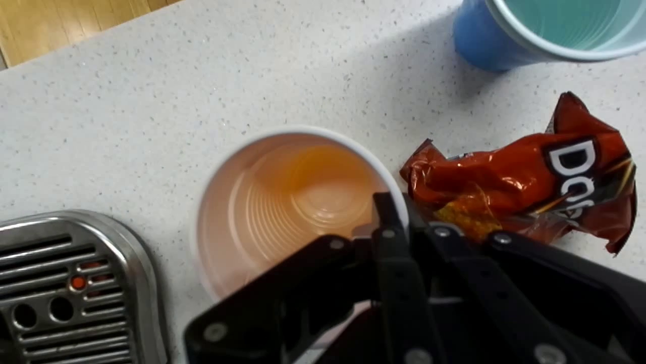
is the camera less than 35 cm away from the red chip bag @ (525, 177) Yep.
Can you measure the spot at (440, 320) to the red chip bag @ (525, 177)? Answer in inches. It comes to 5.8 in.
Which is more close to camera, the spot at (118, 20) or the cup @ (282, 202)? The cup @ (282, 202) is closer.
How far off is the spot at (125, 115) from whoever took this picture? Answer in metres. About 0.298 m from the camera.
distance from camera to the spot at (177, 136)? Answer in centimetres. The depth is 29.7 cm.
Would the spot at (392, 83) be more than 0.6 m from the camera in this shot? Nope.
